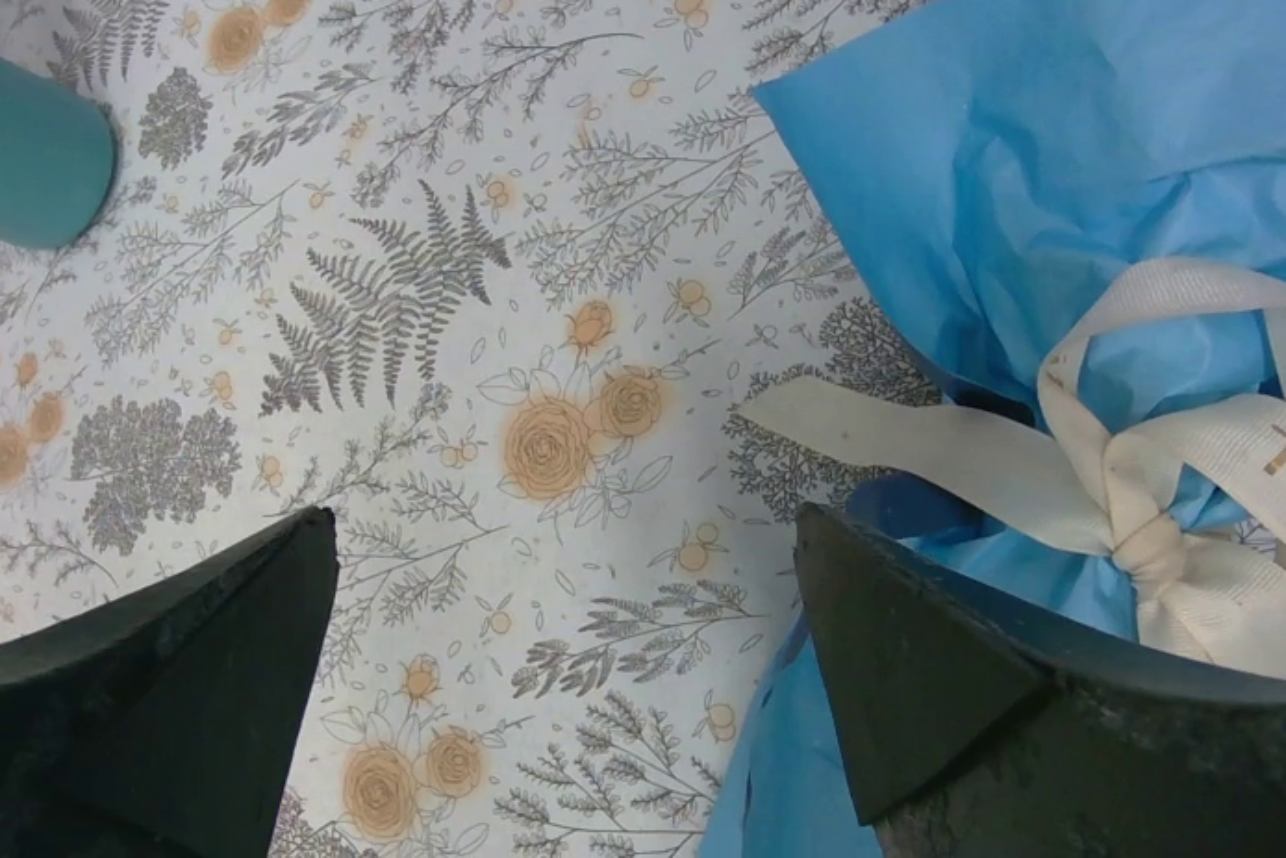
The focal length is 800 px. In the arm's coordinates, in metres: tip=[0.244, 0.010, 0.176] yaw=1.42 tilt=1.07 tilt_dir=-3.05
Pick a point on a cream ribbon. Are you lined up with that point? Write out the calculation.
Cream ribbon: pixel (1235, 608)
Where the gripper would land if it went straight down: (751, 529)
Error right in the picture: about 0.125 m
Error up in the picture: about -0.019 m
Picture right, in the arm's axes = (cos(yaw), sin(yaw)) = (cos(1.42), sin(1.42)) = (0.150, 0.989)
Picture up, in the arm's axes = (-sin(yaw), cos(yaw)) = (-0.989, 0.150)
Move = error right * picture right + error up * picture up = 0.125 * (0.150, 0.989) + (-0.019) * (-0.989, 0.150) = (0.038, 0.121) m
New position = tip + move = (0.244, 0.010) + (0.038, 0.121) = (0.282, 0.131) m
Length of the move = sqrt(0.038^2 + 0.121^2) = 0.127 m
Lined up (within 0.02 m)? 0.127 >= 0.02, so no
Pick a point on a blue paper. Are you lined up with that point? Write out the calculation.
Blue paper: pixel (1083, 125)
Where the gripper would land if it went straight down: (751, 529)
Error right in the picture: about 0.103 m
Error up in the picture: about 0.095 m
Picture right, in the arm's axes = (cos(yaw), sin(yaw)) = (cos(1.42), sin(1.42)) = (0.150, 0.989)
Picture up, in the arm's axes = (-sin(yaw), cos(yaw)) = (-0.989, 0.150)
Move = error right * picture right + error up * picture up = 0.103 * (0.150, 0.989) + 0.095 * (-0.989, 0.150) = (-0.079, 0.116) m
New position = tip + move = (0.244, 0.010) + (-0.079, 0.116) = (0.165, 0.126) m
Length of the move = sqrt((-0.079)^2 + 0.116^2) = 0.140 m
Lined up (within 0.02 m)? 0.140 >= 0.02, so no
